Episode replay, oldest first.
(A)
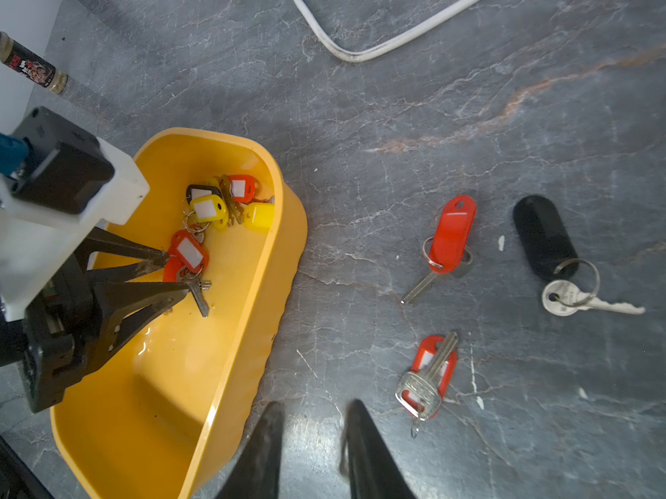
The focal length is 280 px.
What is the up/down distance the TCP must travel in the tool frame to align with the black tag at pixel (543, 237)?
2.1 cm up
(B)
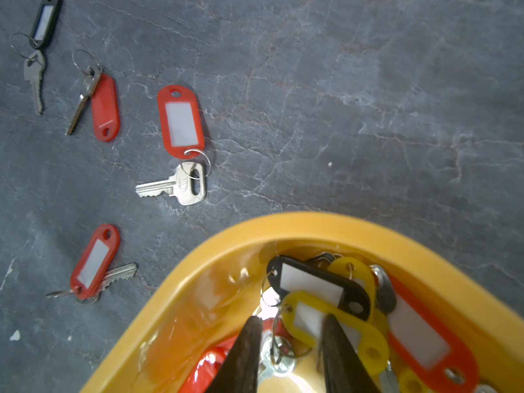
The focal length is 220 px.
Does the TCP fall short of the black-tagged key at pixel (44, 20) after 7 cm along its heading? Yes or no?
yes
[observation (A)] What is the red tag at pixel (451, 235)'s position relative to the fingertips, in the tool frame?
8.4 cm to the right, 1.7 cm up, 9.7 cm forward
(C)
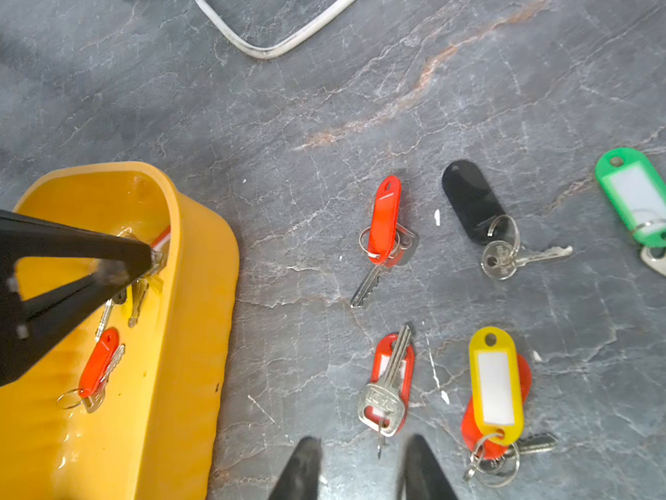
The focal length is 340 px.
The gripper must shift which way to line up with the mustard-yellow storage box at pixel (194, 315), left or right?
left
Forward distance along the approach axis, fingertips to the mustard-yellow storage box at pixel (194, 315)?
9.0 cm
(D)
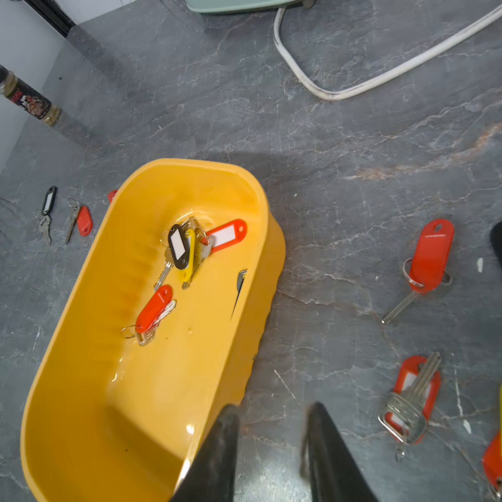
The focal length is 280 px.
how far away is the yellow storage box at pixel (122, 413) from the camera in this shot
25.8 cm
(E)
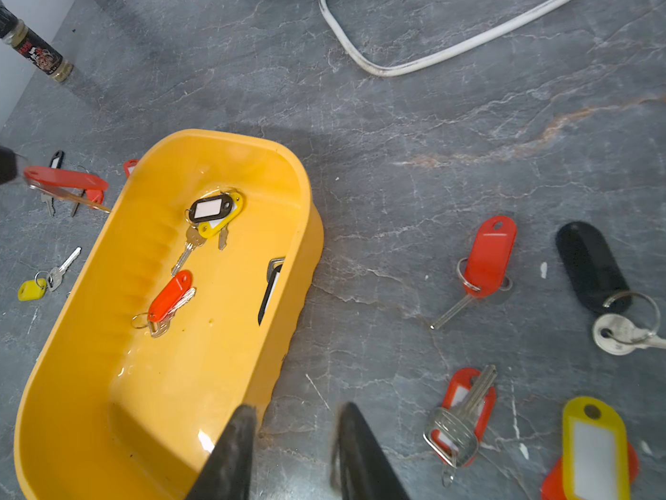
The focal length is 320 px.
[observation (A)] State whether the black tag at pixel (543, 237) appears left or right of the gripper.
right
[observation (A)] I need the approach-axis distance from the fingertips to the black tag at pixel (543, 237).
8.4 cm
